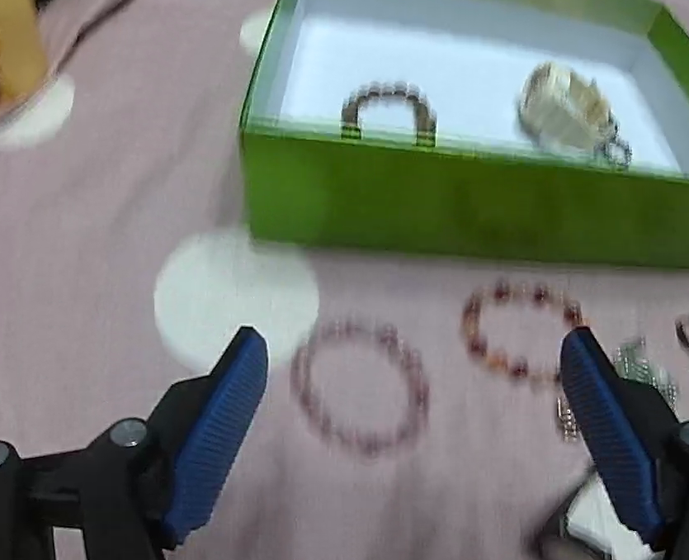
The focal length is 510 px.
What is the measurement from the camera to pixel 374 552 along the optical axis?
167mm

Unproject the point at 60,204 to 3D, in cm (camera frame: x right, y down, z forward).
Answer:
(-14.8, -3.3, 23.1)

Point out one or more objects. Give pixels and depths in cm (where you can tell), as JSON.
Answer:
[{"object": "open green cardboard box", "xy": [495, 206], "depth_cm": 19.9}, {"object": "brown bead bracelet", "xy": [389, 107]}, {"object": "pink polka-dot cloth", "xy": [25, 256], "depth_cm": 21.3}, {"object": "dark red bead bracelet", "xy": [516, 334]}, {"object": "pale purple bead bracelet", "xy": [361, 394]}, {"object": "cream wristwatch", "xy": [565, 107], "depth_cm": 25.7}]

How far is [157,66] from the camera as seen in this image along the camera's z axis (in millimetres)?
293

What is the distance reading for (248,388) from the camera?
0.360 feet

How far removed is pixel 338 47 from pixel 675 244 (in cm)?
24.4

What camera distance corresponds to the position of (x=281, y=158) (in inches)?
7.13

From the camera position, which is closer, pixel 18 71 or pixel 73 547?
pixel 73 547

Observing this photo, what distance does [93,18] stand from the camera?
0.302 metres

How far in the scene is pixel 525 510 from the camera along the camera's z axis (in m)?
0.177

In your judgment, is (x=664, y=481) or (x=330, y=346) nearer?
(x=664, y=481)

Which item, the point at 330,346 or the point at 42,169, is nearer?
the point at 330,346

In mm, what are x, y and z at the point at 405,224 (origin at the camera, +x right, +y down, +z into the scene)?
(26, -23, 212)

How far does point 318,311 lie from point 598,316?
134mm

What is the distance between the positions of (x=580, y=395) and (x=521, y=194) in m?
0.113

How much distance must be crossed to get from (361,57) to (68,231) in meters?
0.213

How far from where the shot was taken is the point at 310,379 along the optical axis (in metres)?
0.202

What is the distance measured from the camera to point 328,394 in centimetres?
19.9
